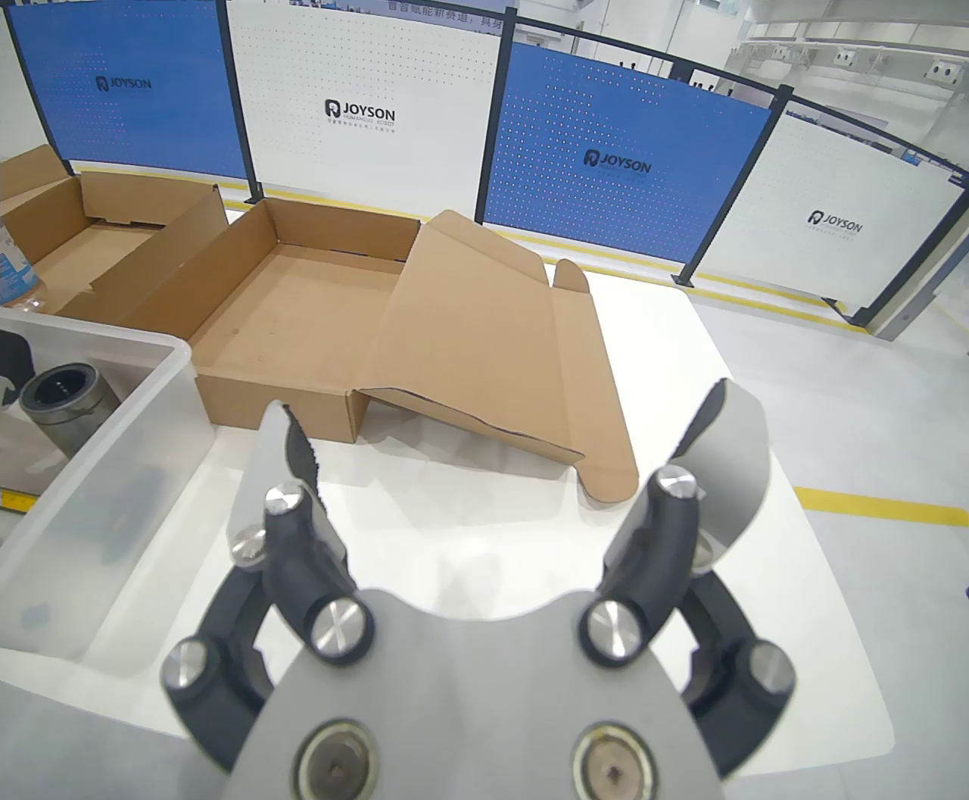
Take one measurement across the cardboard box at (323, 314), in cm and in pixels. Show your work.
Real size ≈ 47.6 cm
Edges: (163, 282), (610, 373)
Size in pixels = √((610 − 163)² + (373 − 282)²) = 456 px
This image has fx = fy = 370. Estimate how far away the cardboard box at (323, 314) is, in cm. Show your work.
Depth = focal length × real size ÷ size in pixels = 370 × 47.6 ÷ 456 = 38.6 cm
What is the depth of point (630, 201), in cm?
216.3
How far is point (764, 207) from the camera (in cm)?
206.5
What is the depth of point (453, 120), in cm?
197.2
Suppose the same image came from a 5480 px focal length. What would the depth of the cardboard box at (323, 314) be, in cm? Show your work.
Depth = focal length × real size ÷ size in pixels = 5480 × 47.6 ÷ 456 = 572.0 cm
